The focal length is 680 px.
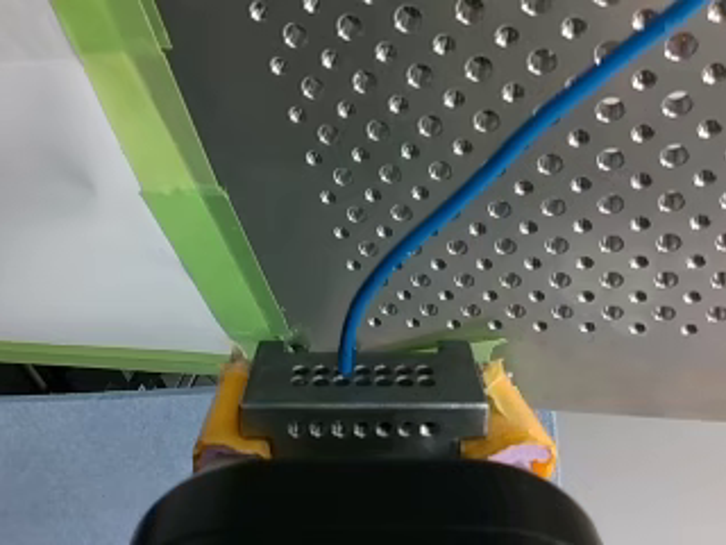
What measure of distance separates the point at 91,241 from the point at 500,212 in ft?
0.70

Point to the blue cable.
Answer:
(500, 157)

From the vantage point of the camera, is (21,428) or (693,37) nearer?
(693,37)

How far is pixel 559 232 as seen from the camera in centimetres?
27.4

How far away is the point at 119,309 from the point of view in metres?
0.40

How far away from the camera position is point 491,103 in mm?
239

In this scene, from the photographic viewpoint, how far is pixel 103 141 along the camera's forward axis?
0.987ft

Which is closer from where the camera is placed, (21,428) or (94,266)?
(94,266)

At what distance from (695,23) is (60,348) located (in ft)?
1.35

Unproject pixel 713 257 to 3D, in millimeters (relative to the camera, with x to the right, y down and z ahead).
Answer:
(134, -6, 265)

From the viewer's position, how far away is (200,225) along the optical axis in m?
0.32

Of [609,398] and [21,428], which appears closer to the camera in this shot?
[609,398]

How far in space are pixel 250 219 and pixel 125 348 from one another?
176mm

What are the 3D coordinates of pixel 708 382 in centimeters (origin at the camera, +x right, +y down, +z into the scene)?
(15.9, 5.1, 31.8)

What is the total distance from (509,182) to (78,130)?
0.612 ft

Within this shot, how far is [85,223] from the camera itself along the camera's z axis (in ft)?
1.14

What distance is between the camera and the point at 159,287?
1.219 feet

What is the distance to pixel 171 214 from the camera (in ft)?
1.06
